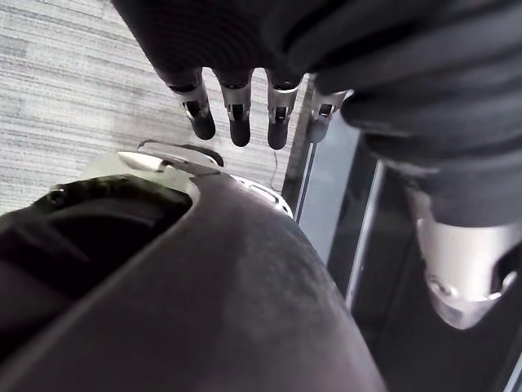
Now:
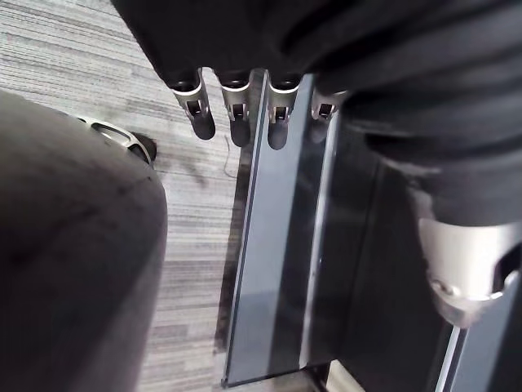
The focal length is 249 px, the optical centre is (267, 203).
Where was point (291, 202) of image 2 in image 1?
[339, 209]
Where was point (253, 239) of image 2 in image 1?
hidden
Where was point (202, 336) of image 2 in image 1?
hidden
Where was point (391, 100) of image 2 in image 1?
on the gripper
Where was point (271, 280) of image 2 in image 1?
hidden
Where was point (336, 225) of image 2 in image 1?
[381, 233]
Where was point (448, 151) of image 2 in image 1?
on the gripper
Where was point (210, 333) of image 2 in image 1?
hidden
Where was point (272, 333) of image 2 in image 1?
hidden
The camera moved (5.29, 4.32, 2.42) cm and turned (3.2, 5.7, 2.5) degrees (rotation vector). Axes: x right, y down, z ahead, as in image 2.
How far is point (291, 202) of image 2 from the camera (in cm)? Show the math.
Same point in image 1: (339, 209)
Lens distortion: small
Without the rotation = (339, 209) rotated by (-3.2, -5.7, -2.5) degrees = (313, 220)
Disparity in x = 313 - 291 = 22 px
Pixels from centre = 313 - 267 = 46 px
Depth = (focal length · move right - pixels from centre · move ahead) / disparity = (249 · 5.29 - 46 · 2.42) / 22 = (1317.21 - 111.32) / 22 = 1205.89 / 22 = 54.8 cm
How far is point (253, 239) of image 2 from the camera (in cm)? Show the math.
Same point in image 1: hidden, so can't triangulate
Depth by eye ≈ 54.0 cm
